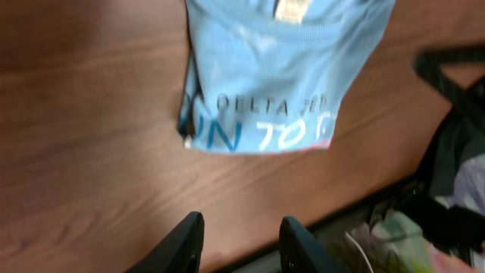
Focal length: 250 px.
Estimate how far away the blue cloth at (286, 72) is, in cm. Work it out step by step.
True size ≈ 13.3 cm
Edges: (286, 23), (286, 151)
Size in the image = 151 - 23 = 128 px
Distance from the camera = focal length * true size / size in the image = 250 * 13.3 / 128 = 26.0 cm
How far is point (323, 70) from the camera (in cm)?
25.4
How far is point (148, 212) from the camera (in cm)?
29.8
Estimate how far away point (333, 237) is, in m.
0.485
